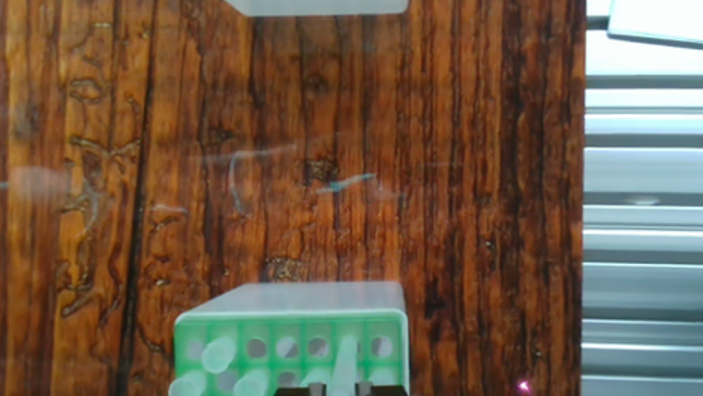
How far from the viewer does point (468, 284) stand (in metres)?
0.479

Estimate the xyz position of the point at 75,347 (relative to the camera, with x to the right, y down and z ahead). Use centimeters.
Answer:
(-20.6, 11.1, 50.6)

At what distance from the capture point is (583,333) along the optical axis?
475mm

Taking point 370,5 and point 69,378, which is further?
point 69,378

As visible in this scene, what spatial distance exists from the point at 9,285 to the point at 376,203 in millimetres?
282

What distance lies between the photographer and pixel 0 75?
505 millimetres

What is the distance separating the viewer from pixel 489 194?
1.564 feet

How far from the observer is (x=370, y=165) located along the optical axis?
484mm

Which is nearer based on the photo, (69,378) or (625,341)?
(625,341)

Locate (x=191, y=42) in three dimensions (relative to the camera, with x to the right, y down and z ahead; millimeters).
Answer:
(-116, -112, 492)

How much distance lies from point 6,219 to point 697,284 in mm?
499

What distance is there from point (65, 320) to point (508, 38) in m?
0.382

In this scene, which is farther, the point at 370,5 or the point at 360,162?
the point at 360,162

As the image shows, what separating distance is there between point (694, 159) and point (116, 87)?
41.1 cm

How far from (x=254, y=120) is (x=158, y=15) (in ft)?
0.337

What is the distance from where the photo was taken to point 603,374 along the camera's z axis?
475 mm

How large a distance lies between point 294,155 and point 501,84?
0.505ft

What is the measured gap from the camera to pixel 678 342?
0.470 m

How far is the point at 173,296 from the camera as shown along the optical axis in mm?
498

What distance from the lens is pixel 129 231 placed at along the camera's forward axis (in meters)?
0.500

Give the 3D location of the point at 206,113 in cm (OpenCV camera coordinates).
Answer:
(-10.6, -6.1, 49.3)
